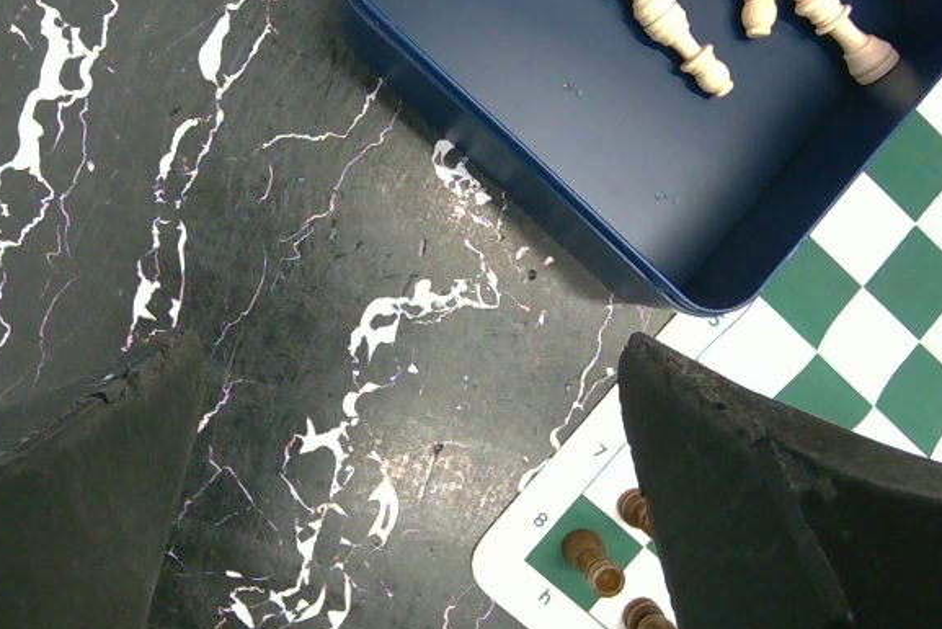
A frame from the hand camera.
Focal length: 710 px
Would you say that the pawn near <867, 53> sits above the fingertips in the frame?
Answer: Yes.
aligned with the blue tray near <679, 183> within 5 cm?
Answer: no
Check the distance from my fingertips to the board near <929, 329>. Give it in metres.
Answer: roughly 0.277 m
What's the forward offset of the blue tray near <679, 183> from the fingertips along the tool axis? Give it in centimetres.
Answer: Around 13.0 cm forward.
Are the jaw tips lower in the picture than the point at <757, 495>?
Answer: No.
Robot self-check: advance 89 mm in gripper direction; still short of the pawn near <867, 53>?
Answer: yes
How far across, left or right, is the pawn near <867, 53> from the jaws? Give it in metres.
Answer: 0.184 m right.
